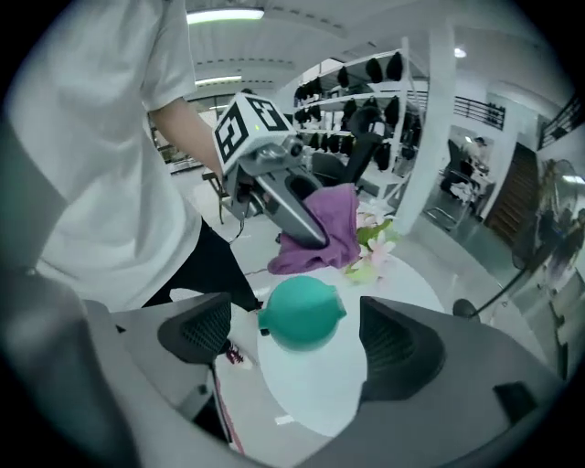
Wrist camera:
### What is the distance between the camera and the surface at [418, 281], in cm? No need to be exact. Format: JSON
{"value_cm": 33}

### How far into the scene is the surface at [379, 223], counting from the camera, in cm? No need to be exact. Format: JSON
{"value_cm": 29}

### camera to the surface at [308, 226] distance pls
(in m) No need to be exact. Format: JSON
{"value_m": 0.13}

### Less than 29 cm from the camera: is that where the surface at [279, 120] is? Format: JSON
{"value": true}

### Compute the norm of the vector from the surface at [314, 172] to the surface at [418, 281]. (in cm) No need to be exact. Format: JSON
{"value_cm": 124}

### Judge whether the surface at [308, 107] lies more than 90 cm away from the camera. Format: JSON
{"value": true}

